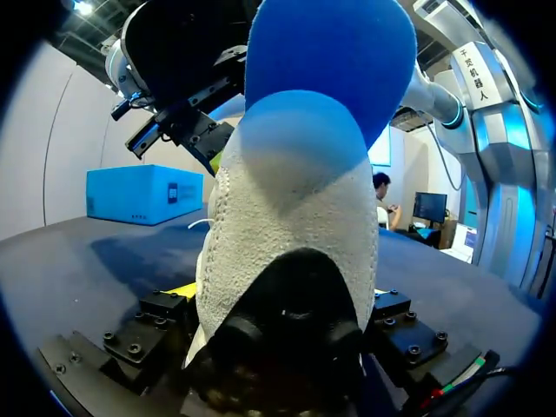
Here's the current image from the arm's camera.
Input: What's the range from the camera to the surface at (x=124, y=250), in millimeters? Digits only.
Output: 198
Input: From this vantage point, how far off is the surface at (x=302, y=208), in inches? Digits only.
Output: 2.5
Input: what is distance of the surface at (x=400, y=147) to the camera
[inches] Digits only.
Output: 80.0
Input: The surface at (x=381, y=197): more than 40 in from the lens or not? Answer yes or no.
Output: yes
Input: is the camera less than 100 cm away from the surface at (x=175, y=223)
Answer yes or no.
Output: yes
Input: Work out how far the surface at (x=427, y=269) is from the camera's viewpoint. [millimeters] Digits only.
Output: 198
